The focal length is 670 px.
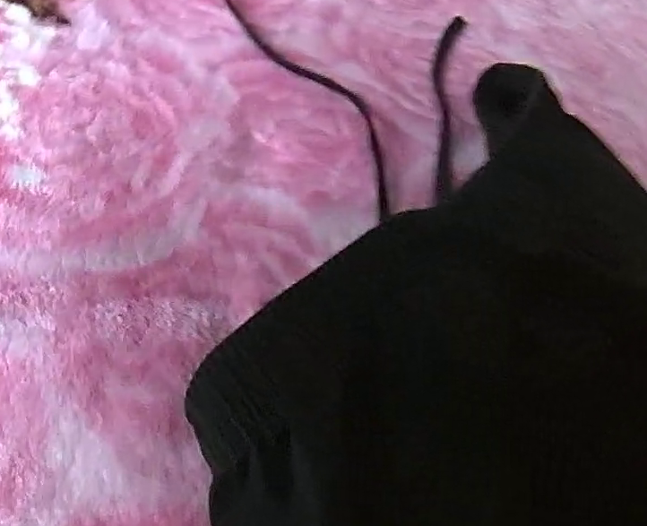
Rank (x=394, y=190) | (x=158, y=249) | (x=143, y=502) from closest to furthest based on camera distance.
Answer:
(x=143, y=502) < (x=158, y=249) < (x=394, y=190)

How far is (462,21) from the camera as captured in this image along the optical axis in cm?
43.6

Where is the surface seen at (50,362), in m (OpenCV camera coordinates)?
(-0.103, 0.034, 0.236)

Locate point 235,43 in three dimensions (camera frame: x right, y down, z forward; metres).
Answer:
(-0.048, -0.122, 0.356)

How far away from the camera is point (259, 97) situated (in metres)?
0.333

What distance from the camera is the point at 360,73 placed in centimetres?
36.9

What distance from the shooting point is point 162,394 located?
23.7cm

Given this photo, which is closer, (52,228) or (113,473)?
(113,473)

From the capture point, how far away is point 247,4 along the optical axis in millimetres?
382

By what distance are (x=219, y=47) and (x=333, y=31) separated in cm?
7.4

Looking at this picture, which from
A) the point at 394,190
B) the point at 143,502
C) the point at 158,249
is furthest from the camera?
the point at 394,190

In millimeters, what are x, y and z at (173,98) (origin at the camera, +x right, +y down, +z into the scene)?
(-72, -82, 317)

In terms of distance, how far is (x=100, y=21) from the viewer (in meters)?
0.349

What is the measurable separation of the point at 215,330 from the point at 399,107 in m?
0.175

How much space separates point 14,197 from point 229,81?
122 mm

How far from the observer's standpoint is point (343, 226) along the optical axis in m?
0.299

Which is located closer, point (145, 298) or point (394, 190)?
point (145, 298)

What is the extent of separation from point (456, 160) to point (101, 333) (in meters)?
0.204

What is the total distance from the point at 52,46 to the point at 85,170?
0.315 ft

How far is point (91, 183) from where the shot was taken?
0.285 metres

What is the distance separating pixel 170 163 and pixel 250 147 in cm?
3.9

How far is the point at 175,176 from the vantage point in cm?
28.8

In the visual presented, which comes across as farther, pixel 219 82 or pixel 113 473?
pixel 219 82
